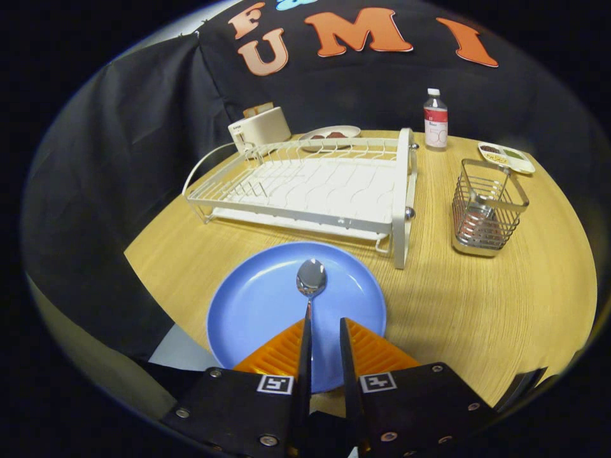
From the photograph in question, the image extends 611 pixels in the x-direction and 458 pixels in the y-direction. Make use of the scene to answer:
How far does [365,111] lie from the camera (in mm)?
596

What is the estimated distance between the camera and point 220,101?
79.2 centimetres

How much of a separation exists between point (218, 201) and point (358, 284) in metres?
0.234

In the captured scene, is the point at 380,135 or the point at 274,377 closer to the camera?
the point at 274,377

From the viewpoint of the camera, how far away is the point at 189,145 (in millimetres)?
807

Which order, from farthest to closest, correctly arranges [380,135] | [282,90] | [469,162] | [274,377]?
1. [282,90]
2. [380,135]
3. [469,162]
4. [274,377]

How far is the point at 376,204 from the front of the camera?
0.962 ft

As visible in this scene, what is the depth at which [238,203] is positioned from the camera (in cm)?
26.3

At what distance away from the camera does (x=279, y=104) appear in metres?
0.738

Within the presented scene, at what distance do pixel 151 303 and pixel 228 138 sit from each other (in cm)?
103.5

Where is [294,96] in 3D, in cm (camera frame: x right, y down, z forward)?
(-5.7, -61.0, 67.4)

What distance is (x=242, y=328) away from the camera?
19.3 cm

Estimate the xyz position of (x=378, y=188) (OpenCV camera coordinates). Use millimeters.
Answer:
(118, -77, 321)

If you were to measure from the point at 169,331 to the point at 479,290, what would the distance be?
1.376 metres

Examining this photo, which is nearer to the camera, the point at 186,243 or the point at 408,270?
the point at 408,270

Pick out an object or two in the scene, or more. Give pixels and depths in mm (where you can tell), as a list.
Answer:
- metal spoon (311, 278): 209 mm
- plastic bottle (435, 119): 331 mm
- small dish (506, 157)
- blue plate (264, 305): 210 mm
- wooden table (480, 305): 138 mm
- white wire dish rack (315, 184)

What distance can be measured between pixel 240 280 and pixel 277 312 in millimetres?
64

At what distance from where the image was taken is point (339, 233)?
0.253 metres
